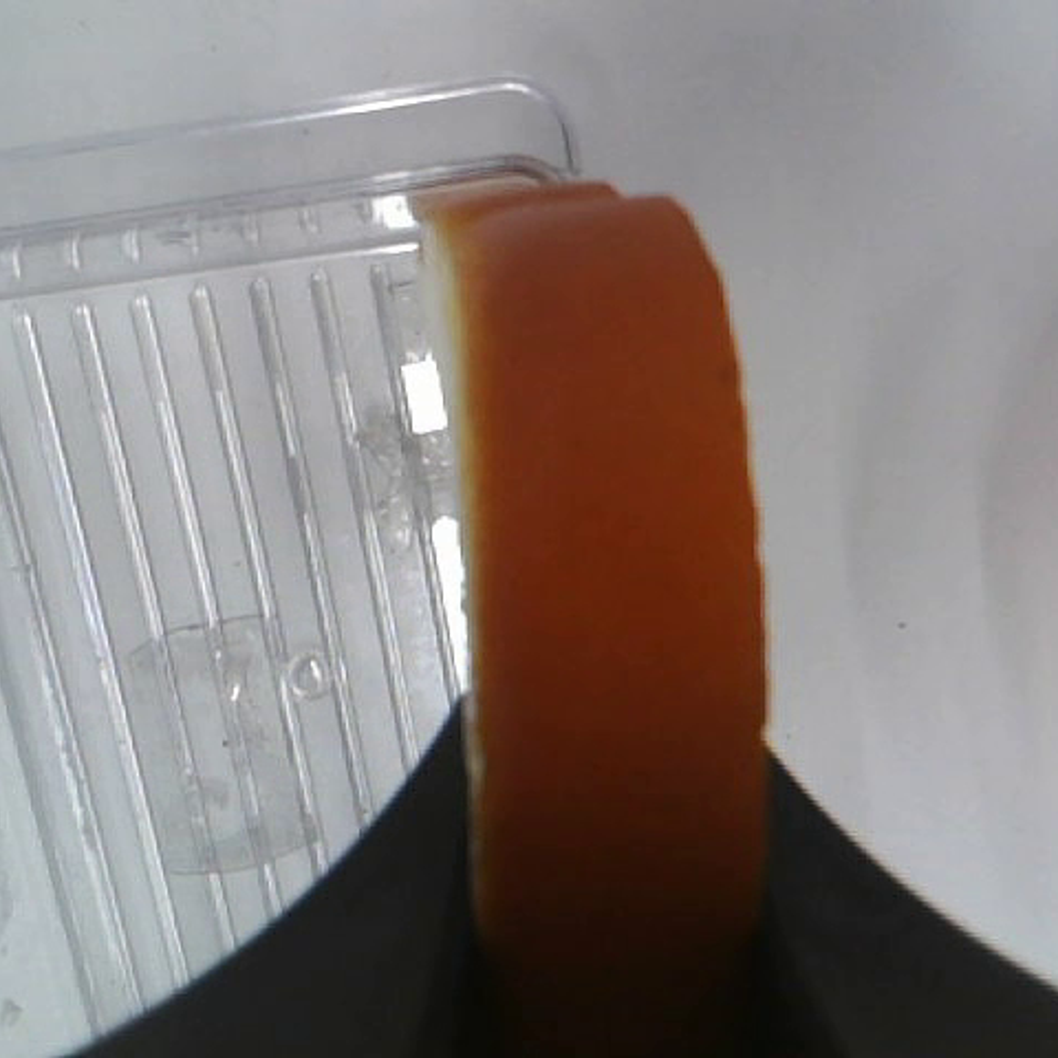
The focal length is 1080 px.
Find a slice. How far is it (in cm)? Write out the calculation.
Pixel: (616, 721)
Edges: (472, 631), (760, 610)
Size in the image = sqrt((760 - 472)^2 + (631 - 610)^2) = 289 px
Actual size: about 1.9 cm
Distance from the camera = focal length * actual size / size in the image = 1080 * 1.9 / 289 = 7.1 cm
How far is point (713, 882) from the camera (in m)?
0.074
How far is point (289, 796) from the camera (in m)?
0.223
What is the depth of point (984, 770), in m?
0.222
